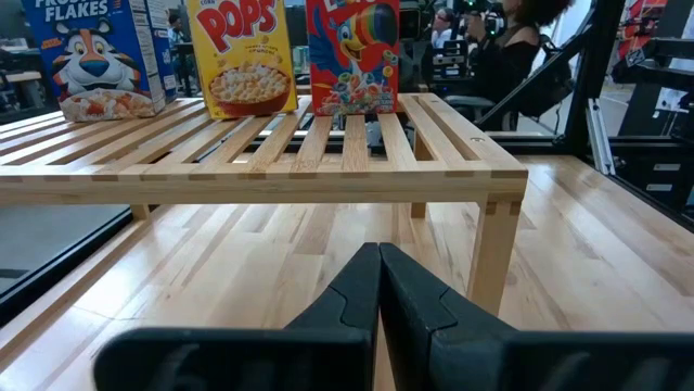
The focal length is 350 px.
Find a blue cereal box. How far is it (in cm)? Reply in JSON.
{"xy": [92, 33], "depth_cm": 28.0}
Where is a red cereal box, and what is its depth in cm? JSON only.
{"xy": [352, 25], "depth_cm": 27.0}
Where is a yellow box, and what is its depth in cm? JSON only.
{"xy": [240, 26], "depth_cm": 27.4}
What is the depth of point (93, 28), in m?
0.279
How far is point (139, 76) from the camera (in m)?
0.299
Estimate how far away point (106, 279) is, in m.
0.375
